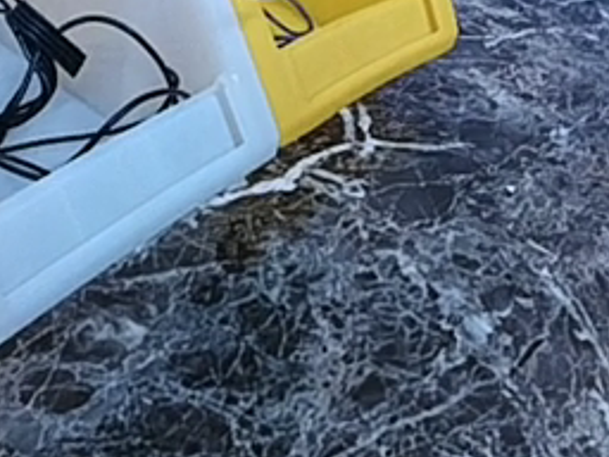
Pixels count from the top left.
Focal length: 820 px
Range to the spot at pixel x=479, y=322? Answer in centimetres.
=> 26 cm
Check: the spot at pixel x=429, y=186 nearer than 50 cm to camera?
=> yep
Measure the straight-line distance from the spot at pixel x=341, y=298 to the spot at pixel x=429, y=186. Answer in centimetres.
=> 7 cm
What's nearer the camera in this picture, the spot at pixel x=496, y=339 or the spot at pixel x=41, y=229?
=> the spot at pixel x=41, y=229
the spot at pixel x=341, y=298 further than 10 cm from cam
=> yep
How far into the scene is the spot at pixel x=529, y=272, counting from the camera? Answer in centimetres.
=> 28 cm
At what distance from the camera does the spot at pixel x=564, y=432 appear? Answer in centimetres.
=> 24 cm
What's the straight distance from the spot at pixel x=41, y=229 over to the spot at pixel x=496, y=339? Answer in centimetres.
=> 15 cm
